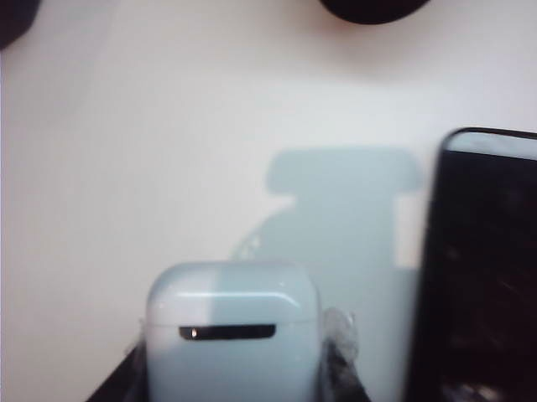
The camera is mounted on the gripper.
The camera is 21 cm above the work surface.
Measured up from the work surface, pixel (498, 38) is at 0 cm.
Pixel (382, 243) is 0 cm above the work surface.
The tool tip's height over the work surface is 12 cm.
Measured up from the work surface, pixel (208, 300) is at 13 cm.
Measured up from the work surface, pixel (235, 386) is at 13 cm.
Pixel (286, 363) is 13 cm above the work surface.
